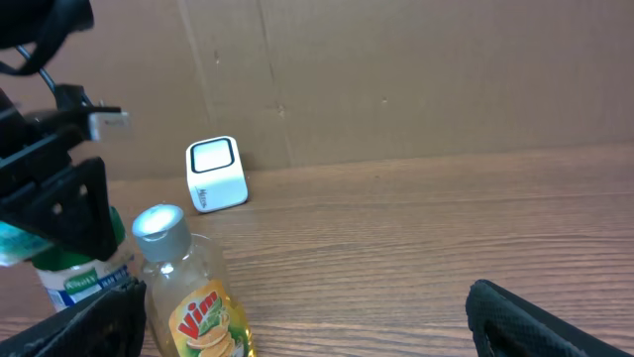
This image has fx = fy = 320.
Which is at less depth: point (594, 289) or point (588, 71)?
point (594, 289)
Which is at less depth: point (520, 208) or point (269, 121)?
point (520, 208)
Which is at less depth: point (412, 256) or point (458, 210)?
point (412, 256)
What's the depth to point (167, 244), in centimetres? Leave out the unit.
19.6
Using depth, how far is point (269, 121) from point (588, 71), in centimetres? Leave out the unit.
53.9
